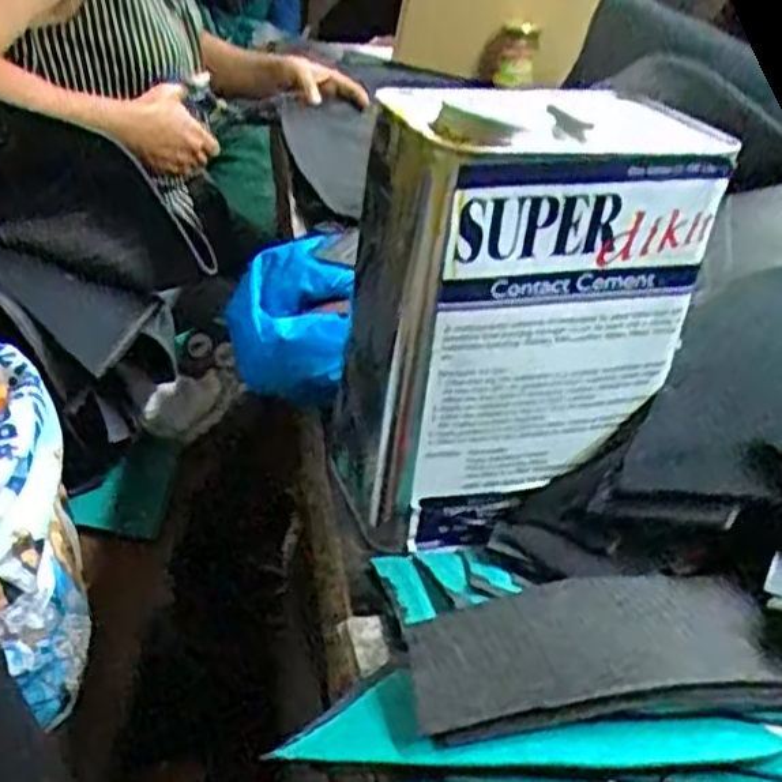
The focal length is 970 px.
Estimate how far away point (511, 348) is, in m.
0.476
